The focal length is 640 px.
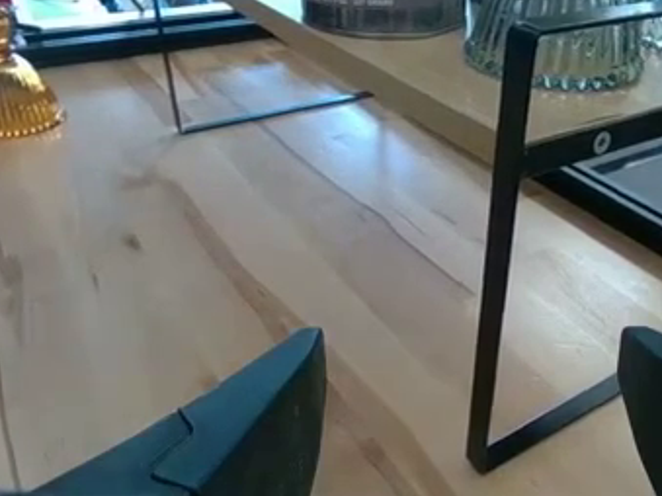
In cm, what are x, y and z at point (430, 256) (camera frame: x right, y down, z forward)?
(6.2, 0.5, 39.0)

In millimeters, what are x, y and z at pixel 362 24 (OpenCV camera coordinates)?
(13, -92, 263)

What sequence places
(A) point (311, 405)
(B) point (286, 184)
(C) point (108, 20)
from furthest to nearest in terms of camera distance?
(C) point (108, 20)
(B) point (286, 184)
(A) point (311, 405)

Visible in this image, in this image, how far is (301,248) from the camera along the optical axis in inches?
15.85

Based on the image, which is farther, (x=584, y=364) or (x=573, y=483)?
(x=584, y=364)

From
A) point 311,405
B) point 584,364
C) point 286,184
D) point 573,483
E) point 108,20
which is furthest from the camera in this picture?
point 108,20

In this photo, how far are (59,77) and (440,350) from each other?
0.529 meters

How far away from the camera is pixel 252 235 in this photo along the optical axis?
418mm

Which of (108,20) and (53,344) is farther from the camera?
(108,20)

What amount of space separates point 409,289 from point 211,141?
0.251 metres

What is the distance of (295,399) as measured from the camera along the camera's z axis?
8.7cm

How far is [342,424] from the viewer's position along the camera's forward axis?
0.934 feet

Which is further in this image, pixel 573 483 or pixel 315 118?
pixel 315 118

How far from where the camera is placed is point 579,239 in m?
0.398

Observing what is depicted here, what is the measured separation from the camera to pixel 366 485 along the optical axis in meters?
0.257

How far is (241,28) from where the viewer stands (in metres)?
0.771

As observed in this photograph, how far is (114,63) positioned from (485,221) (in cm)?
47.3

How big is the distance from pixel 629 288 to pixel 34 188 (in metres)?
0.405

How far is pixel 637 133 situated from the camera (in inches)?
7.72

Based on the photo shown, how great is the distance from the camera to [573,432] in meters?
0.270

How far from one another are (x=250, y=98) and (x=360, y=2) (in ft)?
1.221

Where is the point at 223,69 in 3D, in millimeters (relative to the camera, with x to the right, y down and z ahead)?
(-109, -186, 691)

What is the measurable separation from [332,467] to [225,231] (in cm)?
20.0
